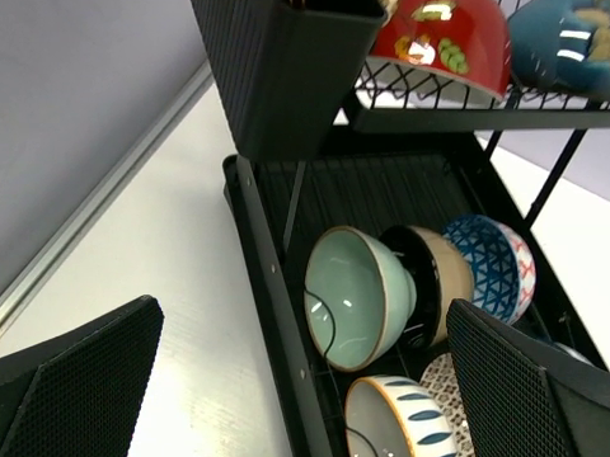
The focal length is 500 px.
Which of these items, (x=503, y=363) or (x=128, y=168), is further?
(x=128, y=168)

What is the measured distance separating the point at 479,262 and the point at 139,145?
16.20 inches

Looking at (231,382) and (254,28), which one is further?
(231,382)

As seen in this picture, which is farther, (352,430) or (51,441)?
(352,430)

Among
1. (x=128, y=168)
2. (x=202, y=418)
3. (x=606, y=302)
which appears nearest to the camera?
(x=202, y=418)

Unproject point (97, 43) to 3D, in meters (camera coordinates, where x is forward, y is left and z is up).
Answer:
(0.463, 0.189, 0.168)

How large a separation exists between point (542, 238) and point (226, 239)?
422 millimetres

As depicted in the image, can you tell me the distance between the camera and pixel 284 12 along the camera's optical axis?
0.718 ft

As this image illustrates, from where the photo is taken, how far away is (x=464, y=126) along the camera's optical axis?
319mm

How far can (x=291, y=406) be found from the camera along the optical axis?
1.337 feet

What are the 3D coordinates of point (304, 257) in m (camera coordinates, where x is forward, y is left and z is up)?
(0.520, 0.000, -0.030)

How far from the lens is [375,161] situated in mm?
614

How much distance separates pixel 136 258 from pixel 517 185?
52.4cm

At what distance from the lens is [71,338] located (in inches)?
4.19

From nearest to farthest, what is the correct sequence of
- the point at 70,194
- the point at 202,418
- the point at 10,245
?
the point at 202,418 < the point at 10,245 < the point at 70,194

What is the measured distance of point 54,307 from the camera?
1.507 ft

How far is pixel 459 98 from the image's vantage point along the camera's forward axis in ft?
1.033

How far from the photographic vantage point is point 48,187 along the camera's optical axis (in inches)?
19.28

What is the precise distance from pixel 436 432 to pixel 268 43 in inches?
10.07

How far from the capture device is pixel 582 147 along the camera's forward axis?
0.696 metres

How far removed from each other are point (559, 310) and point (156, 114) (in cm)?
51.5

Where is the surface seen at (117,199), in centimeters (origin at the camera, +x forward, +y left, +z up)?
(53.9, 20.0, 3.0)

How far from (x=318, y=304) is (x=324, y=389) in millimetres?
76
